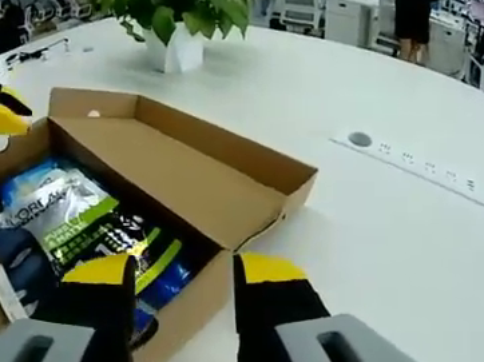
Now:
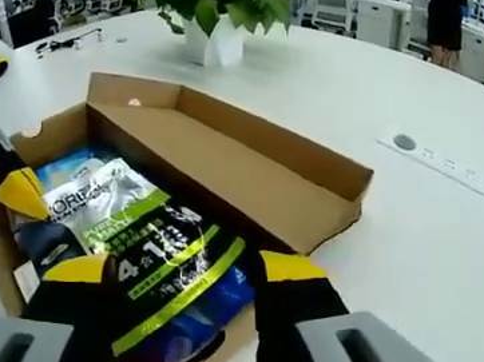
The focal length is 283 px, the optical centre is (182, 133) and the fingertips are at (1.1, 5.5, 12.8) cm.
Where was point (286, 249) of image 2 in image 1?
[216, 245]
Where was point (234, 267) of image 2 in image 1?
[174, 264]
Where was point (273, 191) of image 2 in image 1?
[213, 193]
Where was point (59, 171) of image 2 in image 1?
[27, 182]
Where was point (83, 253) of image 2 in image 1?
[45, 255]
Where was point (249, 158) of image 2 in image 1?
[199, 162]
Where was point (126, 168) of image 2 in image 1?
[81, 178]
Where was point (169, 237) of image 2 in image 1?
[117, 239]
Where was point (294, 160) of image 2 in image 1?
[242, 162]
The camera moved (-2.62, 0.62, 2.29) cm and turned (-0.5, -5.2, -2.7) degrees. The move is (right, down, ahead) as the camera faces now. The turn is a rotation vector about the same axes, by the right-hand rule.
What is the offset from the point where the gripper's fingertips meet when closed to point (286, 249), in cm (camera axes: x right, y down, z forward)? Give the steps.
Same point in image 1: (216, 245)
Lens distortion: too large to triangulate
Estimated depth ≈ 14.3 cm
Right of the camera ≈ 5.9 cm
Down from the camera ≈ 6.6 cm
From the fingertips = (right, down, depth) − fingertips = (5.9, 6.6, 14.3) − (1.1, 5.5, 12.8) = (4.8, 1.1, 1.5) cm
Between the fingers? no
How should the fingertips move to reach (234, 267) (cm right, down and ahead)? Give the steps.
Same point in image 1: (174, 264)
Lens distortion: too large to triangulate
Estimated depth ≈ 15.7 cm
Right of the camera ≈ 3.2 cm
Down from the camera ≈ 8.3 cm
From the fingertips = (right, down, depth) − fingertips = (3.2, 8.3, 15.7) − (1.1, 5.5, 12.8) = (2.1, 2.8, 2.9) cm
Between the fingers? no
